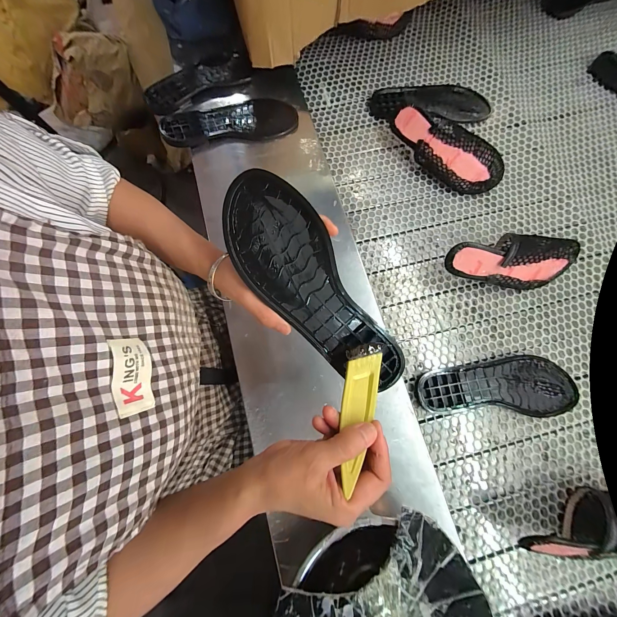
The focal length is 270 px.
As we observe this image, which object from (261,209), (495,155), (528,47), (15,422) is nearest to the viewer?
(15,422)

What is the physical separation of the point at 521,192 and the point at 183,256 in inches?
25.21

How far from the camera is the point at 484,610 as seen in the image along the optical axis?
0.29 m

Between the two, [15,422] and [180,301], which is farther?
[180,301]

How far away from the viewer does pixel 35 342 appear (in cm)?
17.3

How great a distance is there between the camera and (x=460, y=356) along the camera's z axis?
0.46 metres

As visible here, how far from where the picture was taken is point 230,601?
0.96 metres

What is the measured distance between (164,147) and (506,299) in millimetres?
1565

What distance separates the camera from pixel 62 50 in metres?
1.02

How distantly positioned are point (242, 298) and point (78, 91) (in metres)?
1.50

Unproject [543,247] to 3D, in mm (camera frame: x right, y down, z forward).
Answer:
(374, -97, 425)

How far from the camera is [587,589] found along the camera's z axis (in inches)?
14.88

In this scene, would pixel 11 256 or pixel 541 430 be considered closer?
pixel 11 256

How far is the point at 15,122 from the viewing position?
9.79 inches

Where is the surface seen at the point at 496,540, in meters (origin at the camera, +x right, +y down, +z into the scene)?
(0.276, 0.341, 0.393)

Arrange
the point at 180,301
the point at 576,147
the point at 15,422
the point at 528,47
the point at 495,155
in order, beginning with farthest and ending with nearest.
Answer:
the point at 528,47
the point at 576,147
the point at 495,155
the point at 180,301
the point at 15,422

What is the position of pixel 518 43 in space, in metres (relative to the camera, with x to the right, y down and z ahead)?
(0.504, -0.636, 0.642)

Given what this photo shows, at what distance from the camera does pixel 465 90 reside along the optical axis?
0.59 m

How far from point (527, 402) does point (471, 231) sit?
312mm

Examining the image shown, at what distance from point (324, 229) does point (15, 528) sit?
288 millimetres

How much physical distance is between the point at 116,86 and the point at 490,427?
171.0 centimetres

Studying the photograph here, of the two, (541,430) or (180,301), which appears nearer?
(180,301)

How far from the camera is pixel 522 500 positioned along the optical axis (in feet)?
1.32
